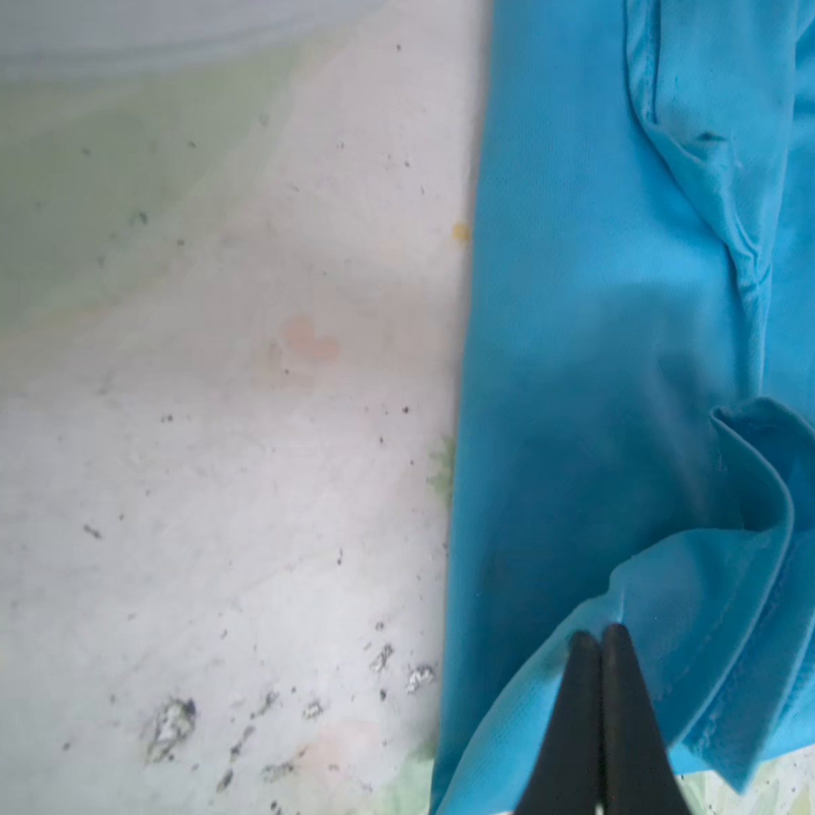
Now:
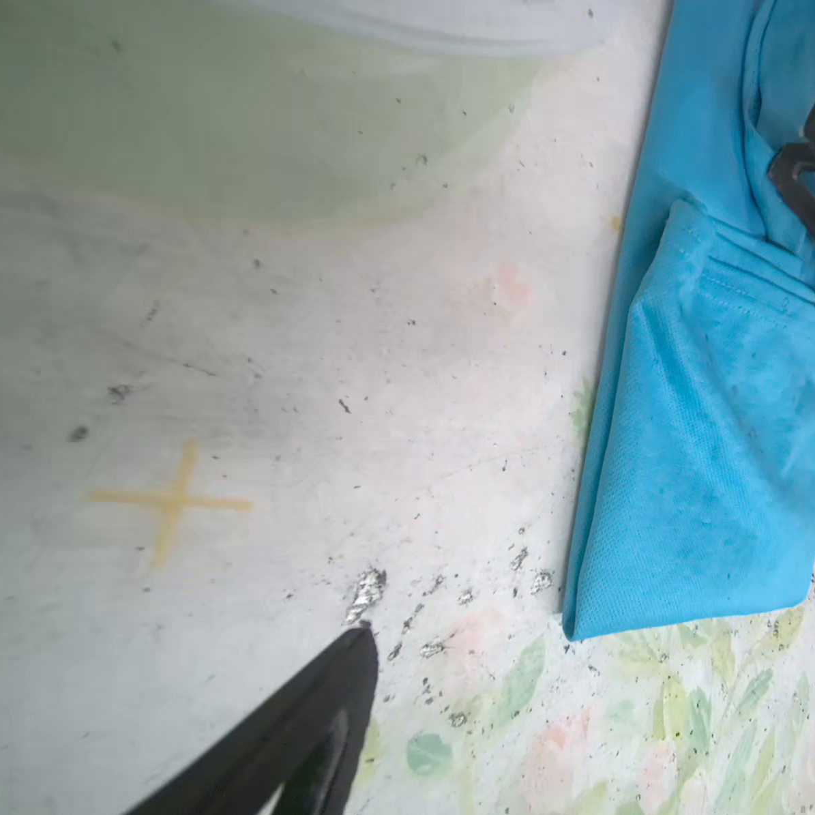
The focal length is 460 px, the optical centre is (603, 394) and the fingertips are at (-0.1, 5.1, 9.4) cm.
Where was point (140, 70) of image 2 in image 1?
out of view
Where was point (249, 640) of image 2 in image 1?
[27, 797]
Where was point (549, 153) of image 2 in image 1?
[335, 164]
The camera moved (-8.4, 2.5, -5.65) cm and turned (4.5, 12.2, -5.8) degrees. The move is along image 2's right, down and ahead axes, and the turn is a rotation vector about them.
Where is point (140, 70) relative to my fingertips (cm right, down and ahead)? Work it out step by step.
In image 1: out of view, so can't triangulate
Estimated depth ≈ 11.4 cm
Right of the camera ≈ -11.5 cm
Down from the camera ≈ -7.5 cm
Offset = (right, down, depth) − fingertips = (-11.5, -7.5, 11.4) − (-0.1, 5.1, 9.4) = (-11.4, -12.6, 2.0) cm
Is that point where the fingertips would close? no
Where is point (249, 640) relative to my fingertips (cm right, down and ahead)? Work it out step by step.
In image 1: (27, 797)
Lens distortion: small
Without the rotation = (27, 797) rotated by (-4.5, -12.2, 5.8) degrees = (-488, 971)
Parallax in x = -488 − 249 = -737 px
Pixels from centre = -488 − 603 = -1091 px
Depth = (focal length × move right − pixels from centre × move ahead) / parallax = (460 × (-8.4) − (-1091) × (-5.65)) / (-737) = (-3864 − 6164.15) / (-737) = -10028.15 / (-737) = 13.6 cm
Right of the camera ≈ -10.4 cm
Down from the camera ≈ 6.8 cm
Offset = (right, down, depth) − fingertips = (-10.4, 6.8, 13.6) − (-0.1, 5.1, 9.4) = (-10.3, 1.7, 4.2) cm
Is that point where the fingertips would close? no
